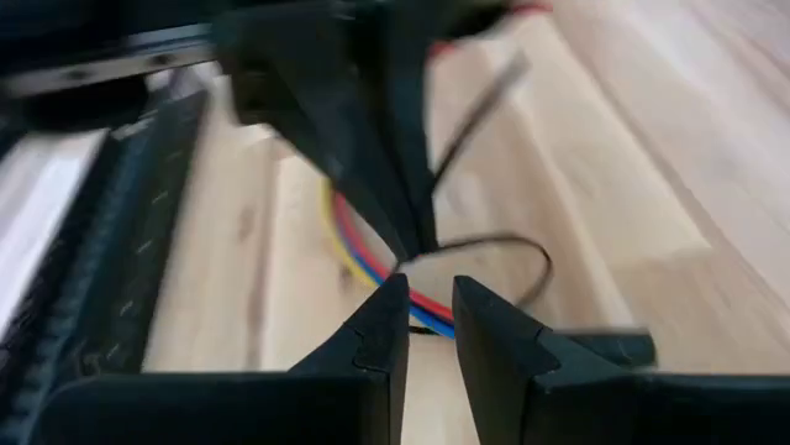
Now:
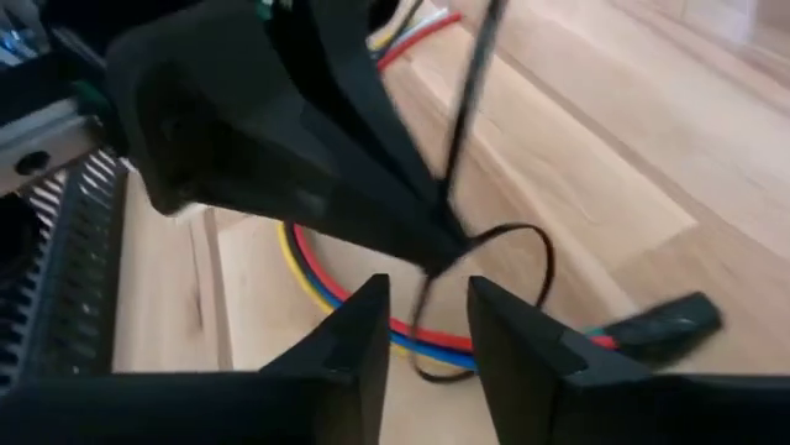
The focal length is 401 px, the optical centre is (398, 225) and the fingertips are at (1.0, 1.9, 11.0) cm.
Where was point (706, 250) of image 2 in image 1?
[707, 271]
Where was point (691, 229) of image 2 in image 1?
[699, 248]
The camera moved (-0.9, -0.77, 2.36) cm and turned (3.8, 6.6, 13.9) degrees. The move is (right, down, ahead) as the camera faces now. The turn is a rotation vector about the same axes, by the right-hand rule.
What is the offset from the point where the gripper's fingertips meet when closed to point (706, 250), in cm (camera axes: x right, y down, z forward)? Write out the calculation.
In image 1: (707, 271)
Lens distortion: small
With the camera's turn undone = (707, 271) rotated by (-3.8, -6.6, -13.9) degrees = (645, 228)
Parallax in x = 645 − 706 = -61 px
Pixels from centre = 645 − 398 = 247 px
Depth = (focal length × move right − pixels from centre × move ahead) ÷ parallax = (401 × (-0.9) − 247 × 2.36) ÷ (-61) = (-360.9 − 582.92) ÷ (-61) = -943.82 ÷ (-61) = 15.5 cm
Right of the camera ≈ 12.1 cm
Down from the camera ≈ 1.0 cm
From the fingertips = (right, down, depth) − fingertips = (12.1, 1.0, 15.5) − (1.0, 1.9, 11.0) = (11.1, -0.9, 4.5) cm
Would the fingertips close on that exact spot? no
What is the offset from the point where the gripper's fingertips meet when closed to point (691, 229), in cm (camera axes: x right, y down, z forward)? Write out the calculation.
In image 1: (699, 248)
Lens distortion: small
With the camera's turn undone = (699, 248) rotated by (-3.8, -6.6, -13.9) degrees = (633, 209)
Parallax in x = 633 − 691 = -58 px
Pixels from centre = 633 − 398 = 235 px
Depth = (focal length × move right − pixels from centre × move ahead) ÷ parallax = (401 × (-0.9) − 235 × 2.36) ÷ (-58) = (-360.9 − 554.6) ÷ (-58) = -915.5 ÷ (-58) = 15.8 cm
Right of the camera ≈ 11.7 cm
Down from the camera ≈ 0.1 cm
From the fingertips = (right, down, depth) − fingertips = (11.7, 0.1, 15.8) − (1.0, 1.9, 11.0) = (10.7, -1.8, 4.8) cm
Would the fingertips close on that exact spot? no
